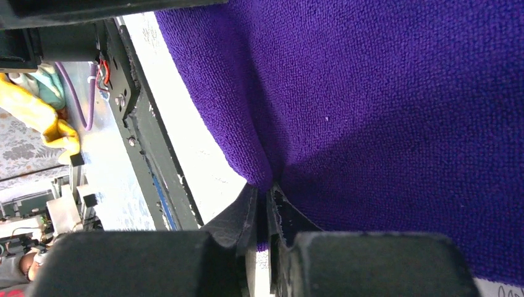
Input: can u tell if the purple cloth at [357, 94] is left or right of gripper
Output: right
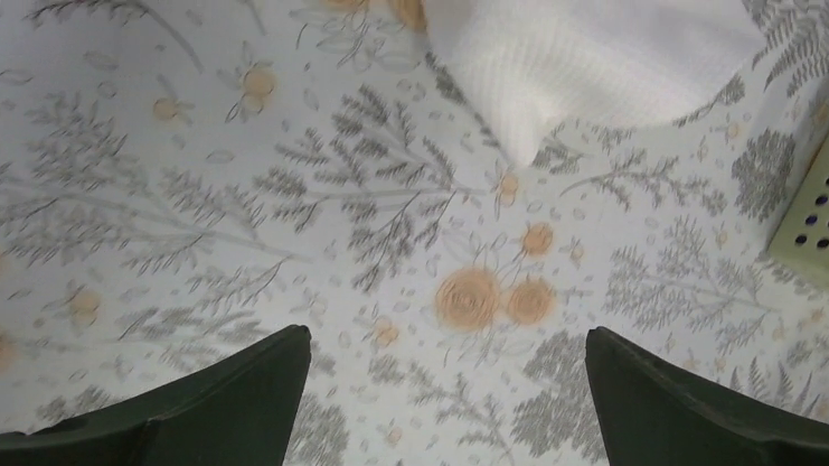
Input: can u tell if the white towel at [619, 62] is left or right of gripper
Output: right
